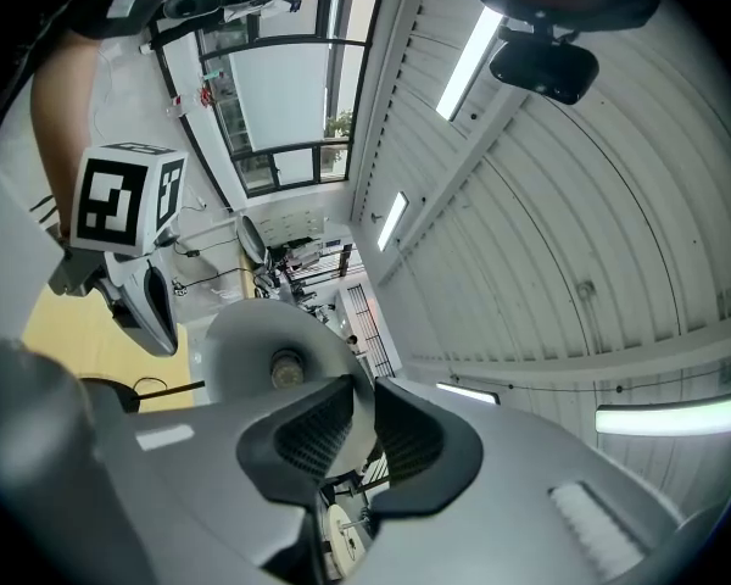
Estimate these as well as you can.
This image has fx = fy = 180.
(1) Tell me the distance from the camera to pixel (255, 150). In m, please.
Solution: About 6.78 m
(2) Which is the far one, pixel (317, 210) or pixel (378, 146)?
Solution: Pixel (317, 210)
(3) How far is pixel (250, 141) from where the picture was taken in m?
Solution: About 6.28 m
(4) What distance is there between pixel (255, 150) and pixel (486, 145) in m?
Solution: About 9.77 m
